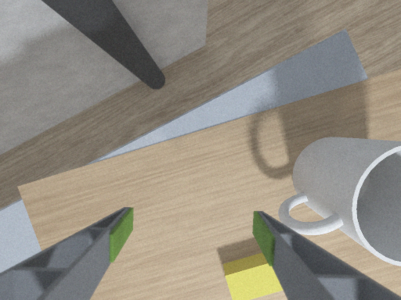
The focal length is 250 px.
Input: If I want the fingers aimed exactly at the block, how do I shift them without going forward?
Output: 59 millimeters right / 112 millimeters down
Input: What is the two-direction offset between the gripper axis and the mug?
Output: 108 millimeters right / 4 millimeters up
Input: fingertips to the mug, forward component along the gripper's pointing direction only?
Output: 56 millimeters
